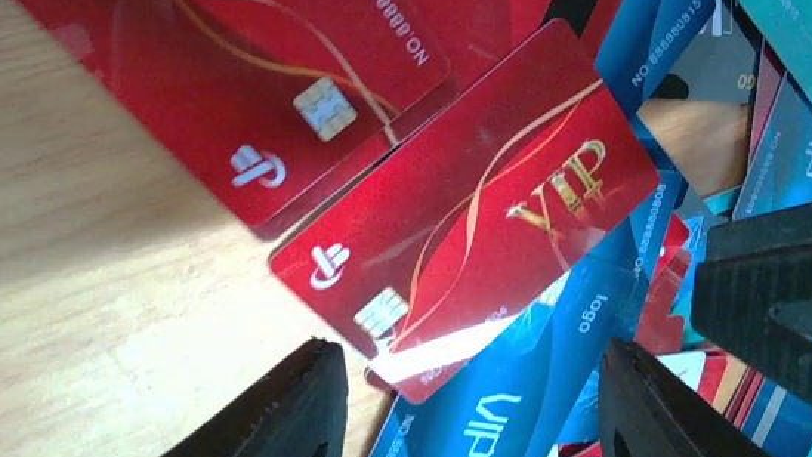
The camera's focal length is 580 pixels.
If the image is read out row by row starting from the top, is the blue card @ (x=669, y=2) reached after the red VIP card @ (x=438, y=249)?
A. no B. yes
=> A
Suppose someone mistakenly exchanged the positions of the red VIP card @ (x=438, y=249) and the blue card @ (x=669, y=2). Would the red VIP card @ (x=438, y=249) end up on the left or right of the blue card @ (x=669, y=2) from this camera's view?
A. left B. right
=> B
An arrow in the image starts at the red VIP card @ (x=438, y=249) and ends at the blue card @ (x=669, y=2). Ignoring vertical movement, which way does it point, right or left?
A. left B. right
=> B
